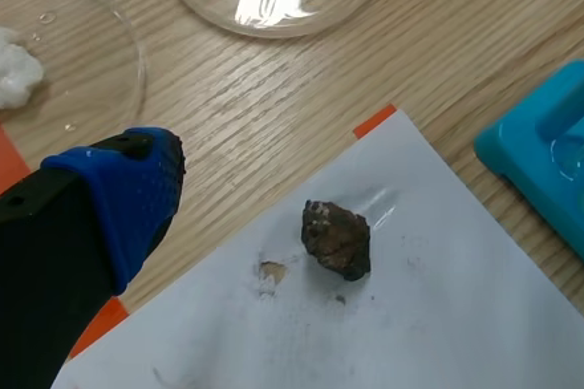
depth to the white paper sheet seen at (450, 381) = 0.16 m.
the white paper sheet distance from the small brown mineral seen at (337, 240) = 0.06 m.
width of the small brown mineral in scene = 0.02 m.
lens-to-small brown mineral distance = 0.16 m.
